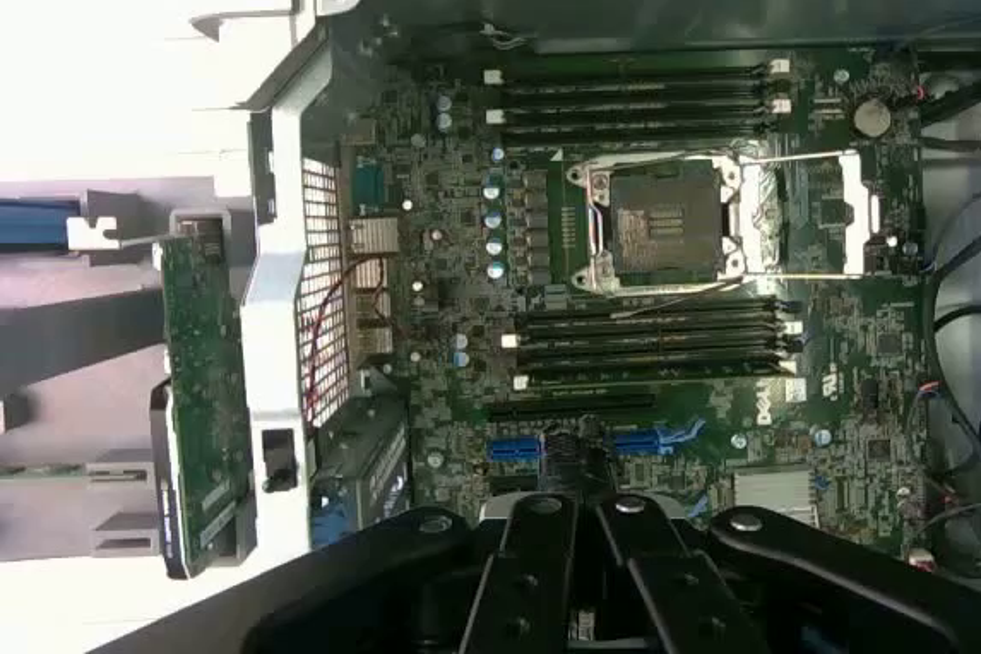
Is the width of the square chip at (668, 209) above 3 centimeters? Write 1 for yes and 0 for no.
1

Estimate the camera's range to the square chip at (668, 209).
35.8 centimeters

